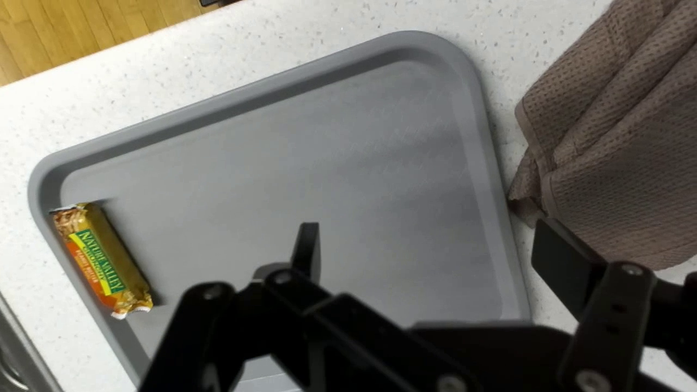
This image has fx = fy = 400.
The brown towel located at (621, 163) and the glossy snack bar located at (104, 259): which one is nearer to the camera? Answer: brown towel
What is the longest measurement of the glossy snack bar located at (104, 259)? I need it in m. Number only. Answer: 0.116
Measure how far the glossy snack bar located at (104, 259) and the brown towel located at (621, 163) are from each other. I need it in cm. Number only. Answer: 43.1
